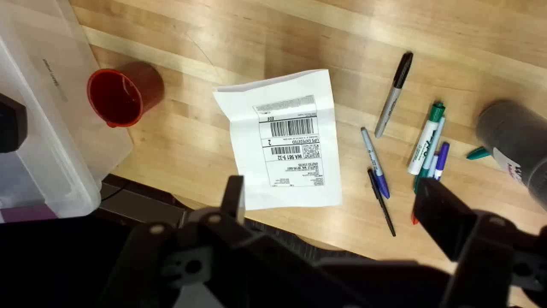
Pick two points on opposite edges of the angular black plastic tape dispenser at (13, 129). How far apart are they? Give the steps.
Real span ~ 6.3 cm
Edge pixels: (13, 100), (13, 151)
Apparent span = 151 - 100 = 51 px
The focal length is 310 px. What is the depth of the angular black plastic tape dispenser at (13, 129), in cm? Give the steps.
Distance = focal length * real span / apparent span = 310 * 6.3 / 51 = 38.3 cm
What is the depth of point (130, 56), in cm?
51.5
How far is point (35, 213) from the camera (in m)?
0.491
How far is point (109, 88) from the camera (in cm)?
50.2
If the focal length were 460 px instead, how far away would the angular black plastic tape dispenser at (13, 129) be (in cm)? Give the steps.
Distance = focal length * real span / apparent span = 460 * 6.3 / 51 = 56.8 cm
